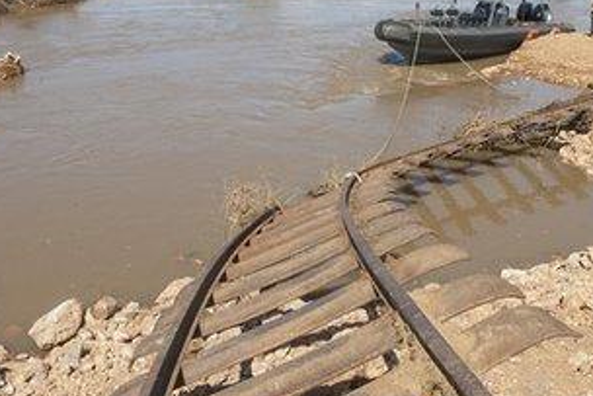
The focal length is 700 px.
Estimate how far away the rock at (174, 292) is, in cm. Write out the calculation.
Edge pixels: (187, 277), (160, 306)
Actual size ≈ 36.5 cm
Size in pixels = √((187 − 160)² + (306 − 277)²) = 40 px
Distance from the camera = focal length × actual size ÷ size in pixels = 700 × 36.5 ÷ 40 = 638.8 cm
